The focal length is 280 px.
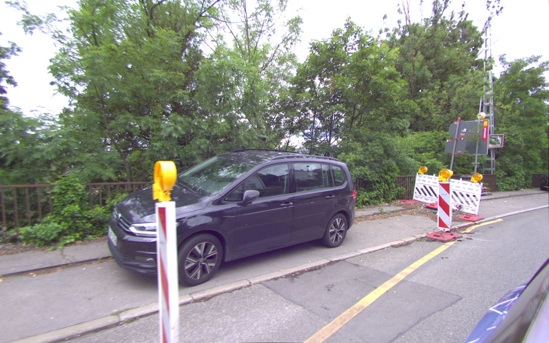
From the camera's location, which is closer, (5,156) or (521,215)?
(5,156)

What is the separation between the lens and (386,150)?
10827mm

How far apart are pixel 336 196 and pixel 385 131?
553 cm

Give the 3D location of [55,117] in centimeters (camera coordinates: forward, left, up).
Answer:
(524, 398, 90)

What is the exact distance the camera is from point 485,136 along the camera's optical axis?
1335 centimetres

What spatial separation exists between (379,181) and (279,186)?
21.3 ft

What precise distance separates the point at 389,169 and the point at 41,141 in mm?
10042

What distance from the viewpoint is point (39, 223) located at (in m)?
4.43

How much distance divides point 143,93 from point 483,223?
9431mm

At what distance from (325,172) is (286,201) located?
126cm

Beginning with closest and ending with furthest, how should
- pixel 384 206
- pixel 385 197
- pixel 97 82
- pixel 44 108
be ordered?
pixel 97 82 < pixel 44 108 < pixel 384 206 < pixel 385 197

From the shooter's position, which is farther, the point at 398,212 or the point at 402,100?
the point at 402,100

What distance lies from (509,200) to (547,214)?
267cm

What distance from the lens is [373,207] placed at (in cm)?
891

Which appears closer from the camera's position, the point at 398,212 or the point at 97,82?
the point at 97,82

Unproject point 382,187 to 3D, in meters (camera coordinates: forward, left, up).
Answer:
(9.87, -3.89, -0.65)

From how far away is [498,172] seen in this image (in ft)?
51.5

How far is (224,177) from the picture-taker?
5.48m

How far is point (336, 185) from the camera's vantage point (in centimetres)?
521

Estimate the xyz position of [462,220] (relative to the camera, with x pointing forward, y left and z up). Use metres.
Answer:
(8.10, -5.46, -1.44)

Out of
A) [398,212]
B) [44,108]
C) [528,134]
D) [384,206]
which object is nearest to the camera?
[44,108]

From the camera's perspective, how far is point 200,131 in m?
7.22

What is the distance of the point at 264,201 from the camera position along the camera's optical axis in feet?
13.5
